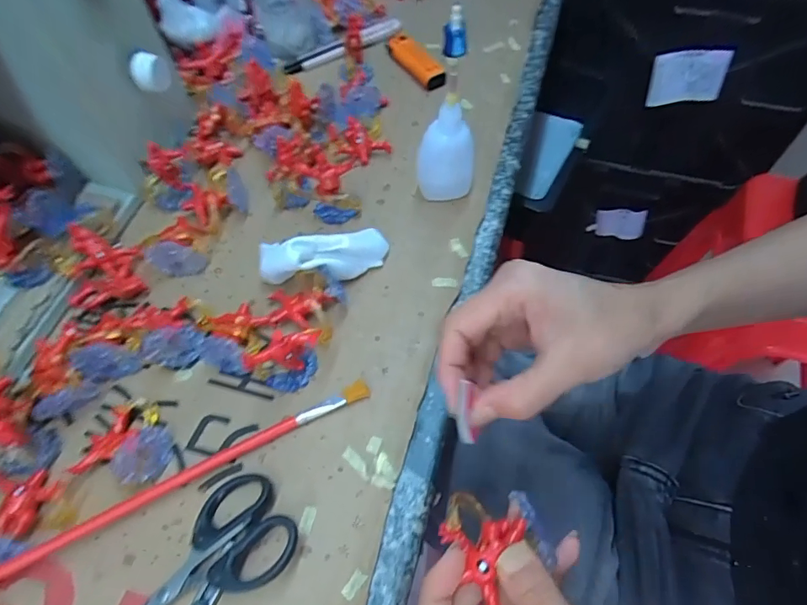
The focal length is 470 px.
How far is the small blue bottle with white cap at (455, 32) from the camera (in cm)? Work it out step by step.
Endpoints: (455, 4), (455, 59)
True size: about 5.4 cm
Apparent size = 59 - 4 = 55 px
Distance = focal length * true size / apparent size = 470 * 5.4 / 55 = 46.1 cm
